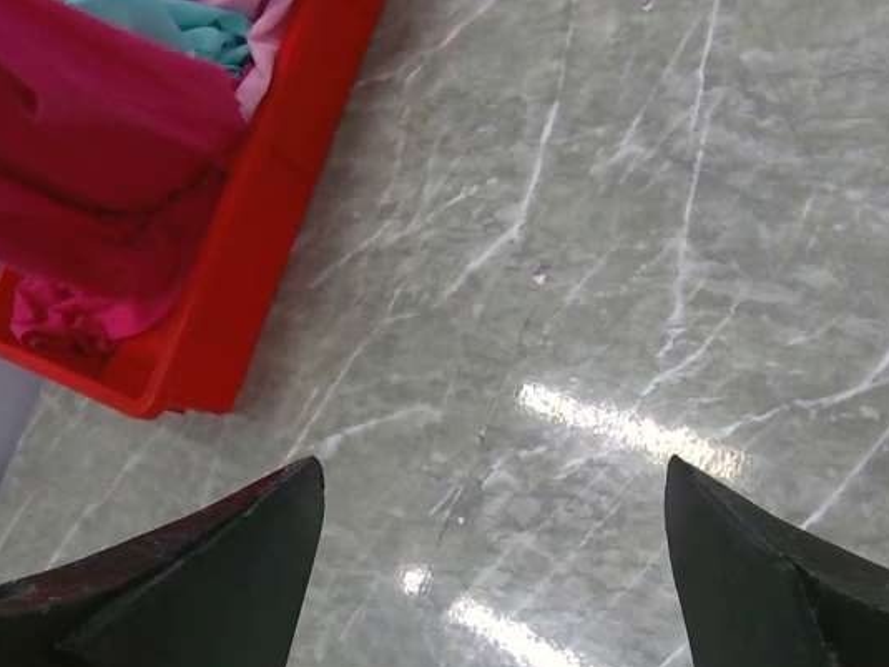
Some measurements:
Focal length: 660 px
What's the z-distance of the cloth located at (103, 132) from the camera? In cm, please. Answer in a sentence.
Answer:
From the viewpoint of this photo, the cloth located at (103, 132) is 40.3 cm away.
The cloth located at (103, 132) sits on which side of the fingers, left or right? Answer in a sentence.
Answer:
With the gripper as reference, the cloth located at (103, 132) sits to the left.
